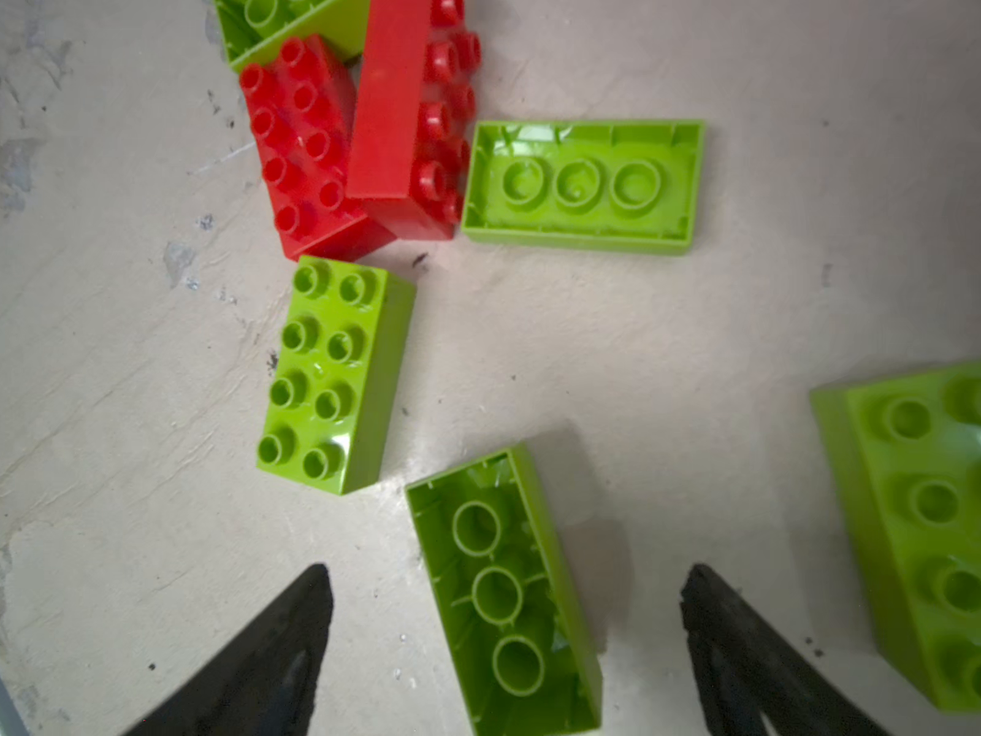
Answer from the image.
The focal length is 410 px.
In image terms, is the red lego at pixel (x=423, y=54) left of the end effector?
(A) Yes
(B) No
A
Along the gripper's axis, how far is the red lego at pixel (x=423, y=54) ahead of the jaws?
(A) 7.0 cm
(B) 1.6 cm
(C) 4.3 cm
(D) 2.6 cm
A
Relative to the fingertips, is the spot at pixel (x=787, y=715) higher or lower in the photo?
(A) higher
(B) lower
B
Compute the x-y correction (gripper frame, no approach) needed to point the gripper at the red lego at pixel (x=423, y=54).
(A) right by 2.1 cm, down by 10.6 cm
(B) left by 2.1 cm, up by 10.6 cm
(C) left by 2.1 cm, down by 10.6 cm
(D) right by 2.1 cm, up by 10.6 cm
B
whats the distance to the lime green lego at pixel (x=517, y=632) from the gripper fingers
1.5 cm.
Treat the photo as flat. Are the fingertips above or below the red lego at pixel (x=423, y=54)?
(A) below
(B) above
A
